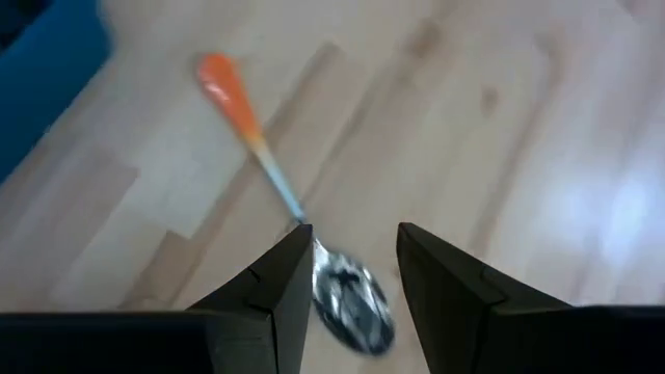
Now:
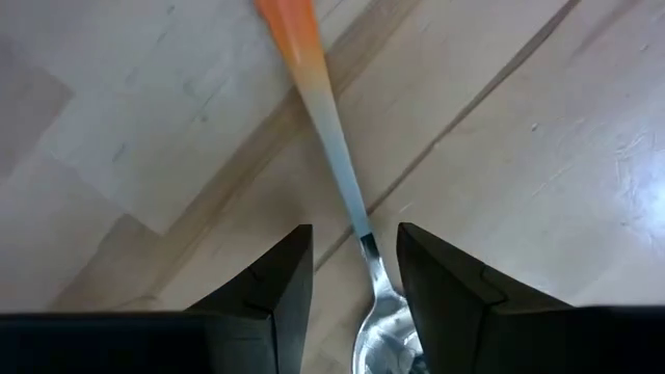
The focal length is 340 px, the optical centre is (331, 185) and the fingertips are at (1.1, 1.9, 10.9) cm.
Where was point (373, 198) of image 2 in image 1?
[301, 197]
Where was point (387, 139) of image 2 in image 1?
[301, 166]
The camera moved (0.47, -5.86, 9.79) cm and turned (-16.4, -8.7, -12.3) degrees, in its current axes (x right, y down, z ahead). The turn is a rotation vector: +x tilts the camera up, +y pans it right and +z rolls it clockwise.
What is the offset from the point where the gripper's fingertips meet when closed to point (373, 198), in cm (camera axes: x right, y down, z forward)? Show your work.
In image 1: (301, 197)
Lens distortion: small
Without the rotation = (301, 197) rotated by (16.4, 8.7, 12.3) degrees = (361, 97)
Parallax in y = 97 - 198 = -101 px
Pixels from centre = 97 - 185 = -88 px
Depth = (focal length * move down - pixels from centre * move ahead) / parallax = (340 * (-5.86) - (-88) * 9.79) / (-101) = (-1992.4 - (-861.52)) / (-101) = -1130.88 / (-101) = 11.2 cm
Right of the camera = (x - centre x) * depth / focal length = (373 - 331) * 11.2 / 340 = 1.4 cm
Down from the camera = (y - centre y) * depth / focal length = (198 - 185) * 11.2 / 340 = 0.4 cm
From the fingertips = (right, down, depth) - fingertips = (1.4, 0.4, 11.2) - (1.1, 1.9, 10.9) = (0.3, -1.5, 0.3) cm
Between the fingers? maybe
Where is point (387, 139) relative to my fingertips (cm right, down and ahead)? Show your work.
In image 1: (301, 166)
Lens distortion: small
Without the rotation = (301, 166) rotated by (16.4, 8.7, 12.3) degrees = (368, 64)
Parallax in y = 64 - 139 = -75 px
Pixels from centre = 64 - 185 = -121 px
Depth = (focal length * move down - pixels from centre * move ahead) / parallax = (340 * (-5.86) - (-121) * 9.79) / (-75) = (-1992.4 - (-1184.59)) / (-75) = -807.81 / (-75) = 10.8 cm
Right of the camera = (x - centre x) * depth / focal length = (387 - 331) * 10.8 / 340 = 1.8 cm
Down from the camera = (y - centre y) * depth / focal length = (139 - 185) * 10.8 / 340 = -1.5 cm
From the fingertips = (right, down, depth) - fingertips = (1.8, -1.5, 10.8) - (1.1, 1.9, 10.9) = (0.7, -3.4, -0.1) cm
Between the fingers? no
